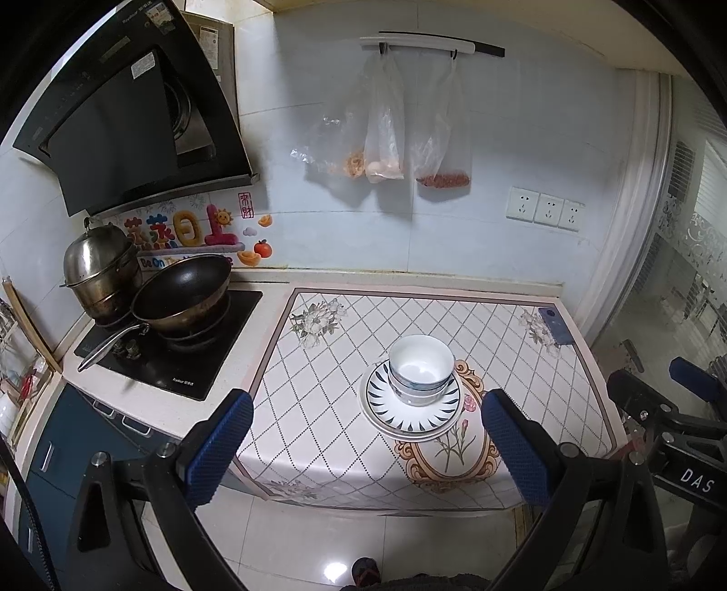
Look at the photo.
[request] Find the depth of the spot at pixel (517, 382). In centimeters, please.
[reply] Approx. 56.5 centimeters.
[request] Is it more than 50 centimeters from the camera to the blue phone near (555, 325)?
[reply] Yes.
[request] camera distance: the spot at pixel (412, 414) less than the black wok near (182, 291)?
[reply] Yes.
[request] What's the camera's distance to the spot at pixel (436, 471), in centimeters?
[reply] Approx. 42.4 centimeters.
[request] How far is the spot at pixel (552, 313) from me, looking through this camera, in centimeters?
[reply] Approx. 74.0 centimeters.
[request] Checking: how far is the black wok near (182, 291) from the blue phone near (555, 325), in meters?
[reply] Approx. 1.130 meters.
